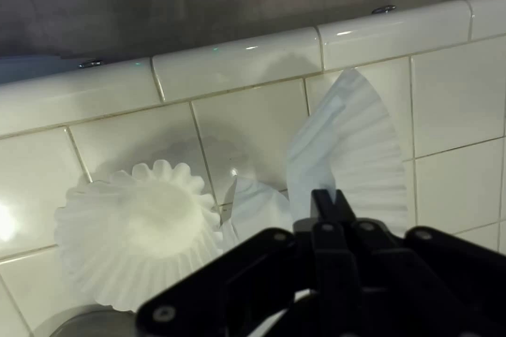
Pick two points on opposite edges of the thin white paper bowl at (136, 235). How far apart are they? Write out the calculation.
True size ~ 13.8 cm
Edge pixels: (63, 266), (212, 207)
Size in pixels = sqrt((212 - 63)**2 + (266 - 207)**2) = 160 px
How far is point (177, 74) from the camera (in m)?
0.32
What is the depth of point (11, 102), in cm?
29.8
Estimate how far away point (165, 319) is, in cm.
8.4
